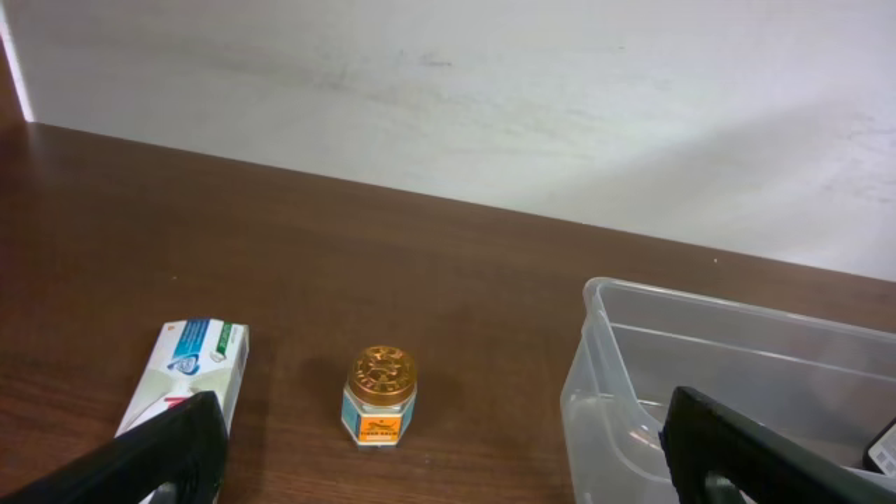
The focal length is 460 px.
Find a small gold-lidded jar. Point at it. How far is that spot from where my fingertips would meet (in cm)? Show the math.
Where the fingertips would meet: pixel (445, 414), depth ≈ 9.5 cm
Small gold-lidded jar: pixel (381, 384), depth ≈ 25.5 cm
Ahead = object depth - fingertip depth = 25.5 - 9.5 = 16.0 cm
Right of the fingertips ≈ -3.8 cm
Down from the fingertips ≈ 4.0 cm
Distance = √(ahead² + right² + down²) = √(16.0² + (-3.8)² + 4.0²) = 16.9 cm
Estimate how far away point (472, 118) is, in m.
0.574
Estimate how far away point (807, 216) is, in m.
0.620
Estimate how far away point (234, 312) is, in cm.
35.6
